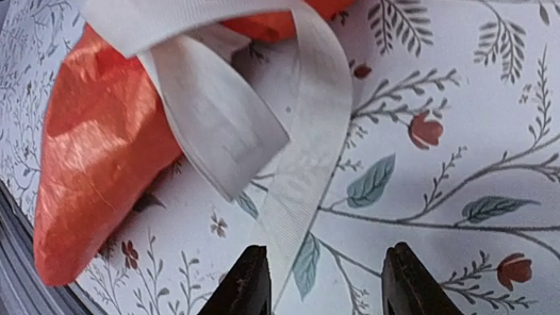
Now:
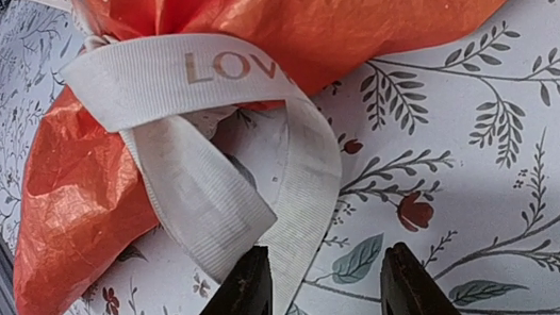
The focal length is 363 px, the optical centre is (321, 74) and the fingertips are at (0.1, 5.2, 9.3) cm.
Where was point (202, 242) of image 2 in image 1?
[217, 155]
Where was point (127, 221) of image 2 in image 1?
[145, 154]
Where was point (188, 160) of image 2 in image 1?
[204, 80]
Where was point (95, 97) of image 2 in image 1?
[115, 24]
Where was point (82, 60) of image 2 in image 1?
out of view
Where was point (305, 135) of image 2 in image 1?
[315, 60]
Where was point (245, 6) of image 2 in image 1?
out of view
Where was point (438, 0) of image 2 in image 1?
out of view
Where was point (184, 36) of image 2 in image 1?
out of view
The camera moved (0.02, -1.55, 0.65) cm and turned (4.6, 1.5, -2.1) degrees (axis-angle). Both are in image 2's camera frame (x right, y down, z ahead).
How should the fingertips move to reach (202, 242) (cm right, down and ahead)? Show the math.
In image 1: (217, 155)
Lens distortion: too large to triangulate
Depth ~ 7.9 cm
Right of the camera ~ -2.9 cm
Down from the camera ~ 4.1 cm
Offset = (right, down, depth) - fingertips = (-2.9, 4.1, 7.9) - (0.1, 5.2, 9.3) = (-3.0, -1.1, -1.4) cm
Between the fingers? maybe
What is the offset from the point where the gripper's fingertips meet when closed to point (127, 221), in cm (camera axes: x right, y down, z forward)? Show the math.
In image 1: (145, 154)
Lens distortion: too large to triangulate
Depth ~ 10.7 cm
Right of the camera ~ -6.8 cm
Down from the camera ~ 5.1 cm
Offset = (right, down, depth) - fingertips = (-6.8, 5.1, 10.7) - (0.1, 5.2, 9.3) = (-6.9, -0.1, 1.4) cm
Between the fingers? no
